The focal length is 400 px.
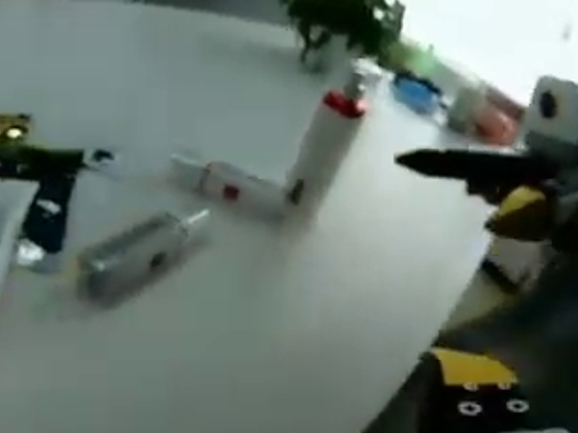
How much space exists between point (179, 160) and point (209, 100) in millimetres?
248

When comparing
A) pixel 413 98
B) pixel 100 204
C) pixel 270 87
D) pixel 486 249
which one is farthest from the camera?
pixel 413 98

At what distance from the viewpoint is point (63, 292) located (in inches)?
9.04

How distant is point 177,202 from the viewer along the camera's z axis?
360mm

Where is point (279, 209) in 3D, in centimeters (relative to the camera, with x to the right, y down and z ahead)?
(-0.9, -0.6, 39.3)

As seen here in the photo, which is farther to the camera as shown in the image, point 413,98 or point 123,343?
point 413,98

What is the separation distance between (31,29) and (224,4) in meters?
2.748

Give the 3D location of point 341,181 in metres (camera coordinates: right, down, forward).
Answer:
(0.072, -0.045, 0.539)

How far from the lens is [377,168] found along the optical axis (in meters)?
0.631

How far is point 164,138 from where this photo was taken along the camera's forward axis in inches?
17.44

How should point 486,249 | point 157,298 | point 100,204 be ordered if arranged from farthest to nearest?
point 486,249 → point 100,204 → point 157,298

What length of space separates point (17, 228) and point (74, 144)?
0.158 metres

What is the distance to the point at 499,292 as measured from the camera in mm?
2148

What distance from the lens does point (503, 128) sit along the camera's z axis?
124.9 centimetres

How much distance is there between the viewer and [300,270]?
13.97 inches

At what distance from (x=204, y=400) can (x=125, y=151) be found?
276 millimetres

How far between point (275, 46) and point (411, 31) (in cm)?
156.5

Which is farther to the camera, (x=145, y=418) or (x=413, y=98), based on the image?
(x=413, y=98)

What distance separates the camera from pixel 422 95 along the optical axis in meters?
1.203

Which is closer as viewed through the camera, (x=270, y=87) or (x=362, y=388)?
(x=362, y=388)

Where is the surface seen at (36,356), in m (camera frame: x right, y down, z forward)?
(-0.138, 0.086, 0.187)

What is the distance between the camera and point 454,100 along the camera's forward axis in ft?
3.872

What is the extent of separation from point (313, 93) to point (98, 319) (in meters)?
0.725
